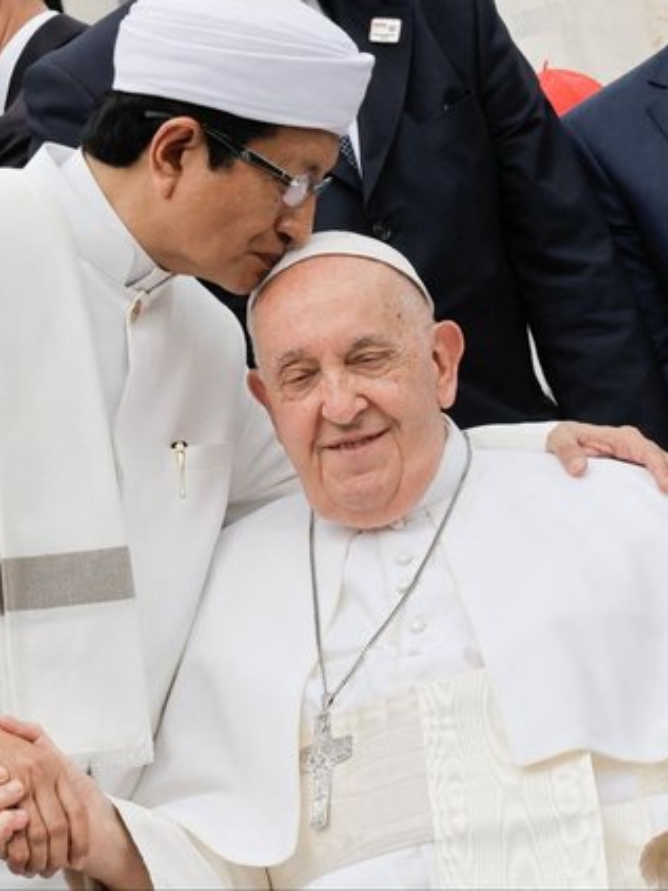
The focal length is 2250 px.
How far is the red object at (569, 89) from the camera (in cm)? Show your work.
Edge pixels: (546, 62), (576, 107)
Real span ≈ 17.6 cm
Span in pixels = √((576 - 546)² + (107 - 62)²) = 54 px
Depth = focal length · real span / span in pixels = 2250 · 17.6 / 54 = 733.3 cm
